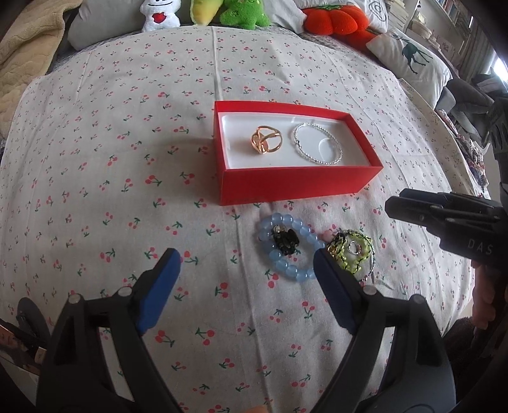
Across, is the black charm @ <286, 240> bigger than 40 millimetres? no
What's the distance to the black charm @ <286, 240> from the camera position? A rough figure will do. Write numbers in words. one hundred eighty millimetres
